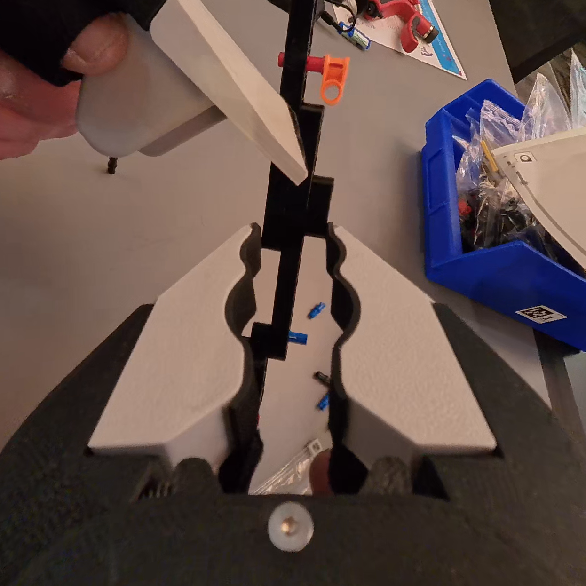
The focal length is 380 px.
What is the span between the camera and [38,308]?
0.212 m

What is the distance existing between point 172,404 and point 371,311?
0.049m

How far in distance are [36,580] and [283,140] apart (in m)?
0.116

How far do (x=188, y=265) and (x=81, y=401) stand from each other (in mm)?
198

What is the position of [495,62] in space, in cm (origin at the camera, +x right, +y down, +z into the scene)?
(41.7, -47.6, 74.0)

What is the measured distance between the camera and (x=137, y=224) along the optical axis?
0.837 feet

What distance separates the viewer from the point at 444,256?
1.105 feet

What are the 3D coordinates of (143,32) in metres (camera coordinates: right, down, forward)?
(-0.045, -0.079, 0.108)

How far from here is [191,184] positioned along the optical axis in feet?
0.937

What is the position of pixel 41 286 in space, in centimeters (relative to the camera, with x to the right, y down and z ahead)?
(-14.3, -0.5, 21.6)

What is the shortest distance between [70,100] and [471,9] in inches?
38.49

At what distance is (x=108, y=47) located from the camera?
0.344 feet

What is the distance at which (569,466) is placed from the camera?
0.063 meters

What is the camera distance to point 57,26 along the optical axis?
0.323 feet

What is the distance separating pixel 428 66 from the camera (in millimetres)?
585

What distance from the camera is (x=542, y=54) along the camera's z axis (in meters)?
0.821
